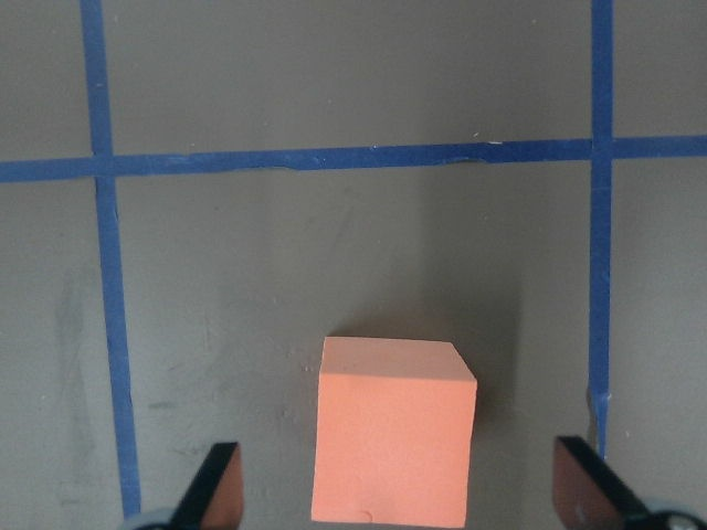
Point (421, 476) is 2.4 inches above the tabletop.
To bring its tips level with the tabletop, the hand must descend 3.6 inches.
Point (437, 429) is 2.4 inches above the tabletop.
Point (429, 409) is 2.4 inches above the tabletop.
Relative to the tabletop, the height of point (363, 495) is 2.4 inches.
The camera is 9.6 inches above the tabletop.
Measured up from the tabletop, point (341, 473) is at 2.4 inches.
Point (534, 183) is 0.0 inches above the tabletop.
